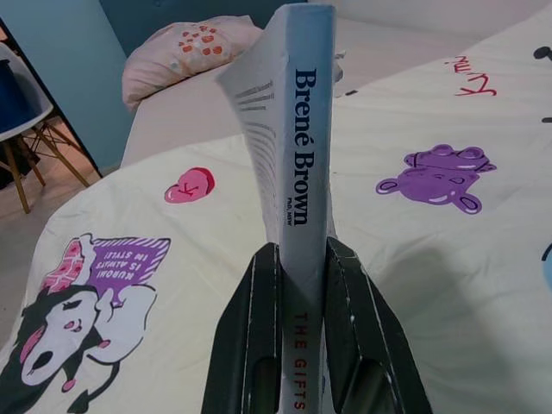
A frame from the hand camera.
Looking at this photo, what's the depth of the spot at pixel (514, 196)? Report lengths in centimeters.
32.0
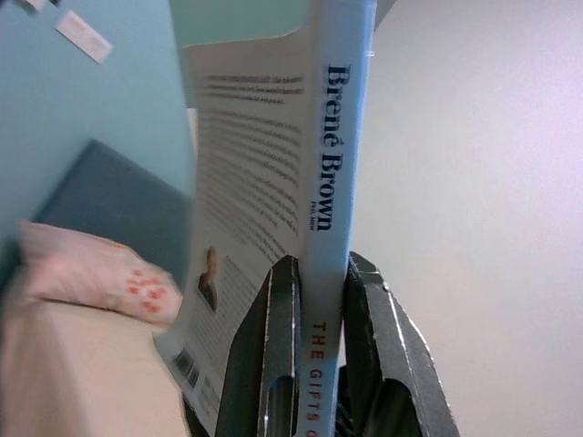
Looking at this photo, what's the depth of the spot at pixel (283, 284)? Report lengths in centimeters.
8.7
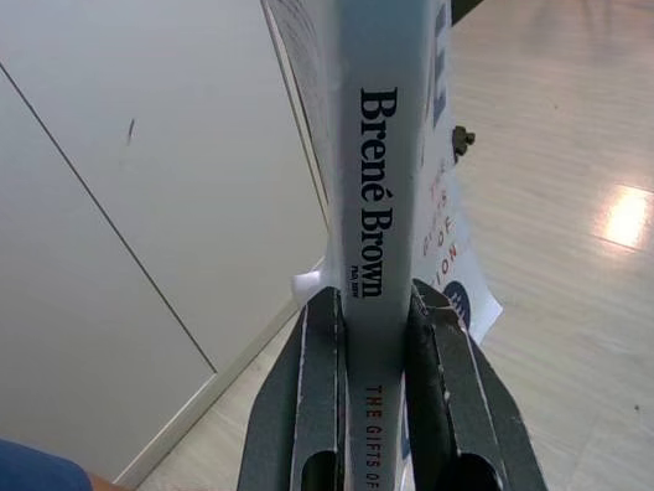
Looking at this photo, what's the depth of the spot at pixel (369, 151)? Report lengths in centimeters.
6.6
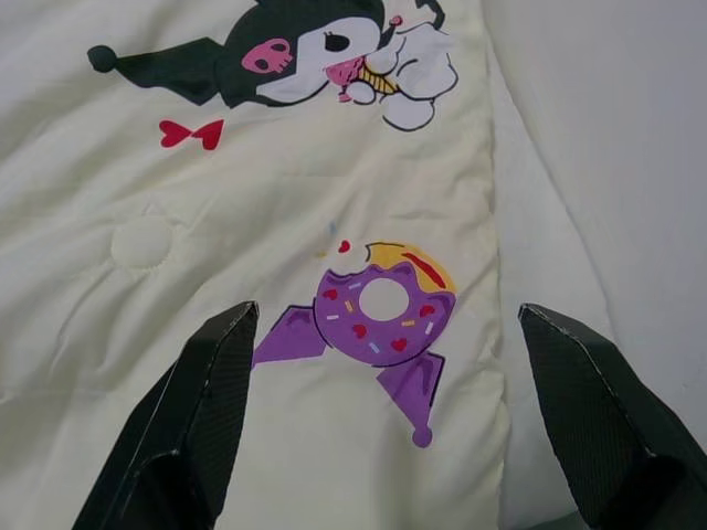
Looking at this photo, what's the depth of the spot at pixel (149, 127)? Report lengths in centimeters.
30.6
